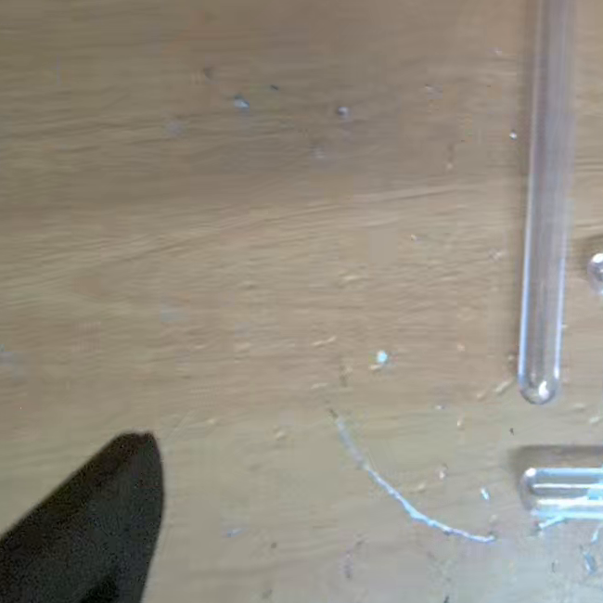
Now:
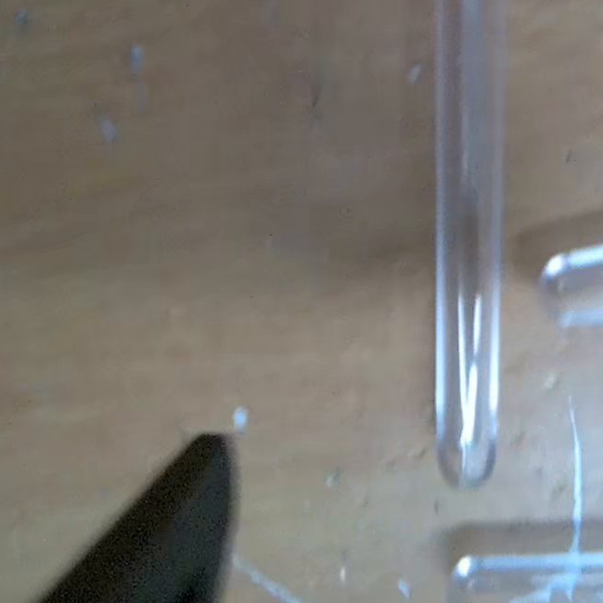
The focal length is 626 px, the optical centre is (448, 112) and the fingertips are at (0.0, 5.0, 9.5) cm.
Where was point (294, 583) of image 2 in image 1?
[406, 488]
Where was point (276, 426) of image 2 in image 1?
[405, 364]
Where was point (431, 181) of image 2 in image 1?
[521, 202]
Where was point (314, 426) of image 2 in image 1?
[431, 366]
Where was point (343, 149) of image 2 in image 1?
[467, 179]
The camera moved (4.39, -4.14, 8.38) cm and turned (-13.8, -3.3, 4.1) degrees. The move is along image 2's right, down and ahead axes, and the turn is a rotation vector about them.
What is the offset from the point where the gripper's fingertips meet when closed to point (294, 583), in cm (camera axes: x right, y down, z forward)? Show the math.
Same point in image 1: (406, 488)
Lens distortion: small
Without the rotation = (406, 488) rotated by (13.8, 3.3, -4.1) degrees = (464, 306)
Shift in y = 306 - 583 = -277 px
Pixels from centre = 306 - 112 = 194 px
Depth = (focal length · move down - pixels from centre · move ahead) / shift = (626 · (-4.14) - 194 · 8.38) / (-277) = (-2591.64 - 1625.72) / (-277) = -4217.36 / (-277) = 15.2 cm
Right of the camera ≈ -3.8 cm
Down from the camera ≈ 10.7 cm
From the fingertips = (right, down, depth) - fingertips = (-3.8, 10.7, 15.2) - (0.0, 5.0, 9.5) = (-3.8, 5.7, 5.7) cm
Would closing now pinch that exact spot? no
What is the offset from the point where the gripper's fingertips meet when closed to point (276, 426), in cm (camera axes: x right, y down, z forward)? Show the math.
Same point in image 1: (405, 364)
Lens distortion: small
Without the rotation = (405, 364) rotated by (13.8, 3.3, -4.1) degrees = (455, 202)
Shift in y = 202 - 426 = -224 px
Pixels from centre = 202 - 112 = 90 px
Depth = (focal length · move down - pixels from centre · move ahead) / shift = (626 · (-4.14) - 90 · 8.38) / (-224) = (-2591.64 - 754.2) / (-224) = -3345.84 / (-224) = 14.9 cm
Right of the camera ≈ -4.1 cm
Down from the camera ≈ 7.0 cm
From the fingertips = (right, down, depth) - fingertips = (-4.1, 7.0, 14.9) - (0.0, 5.0, 9.5) = (-4.1, 2.0, 5.4) cm
Would closing now pinch that exact spot? no
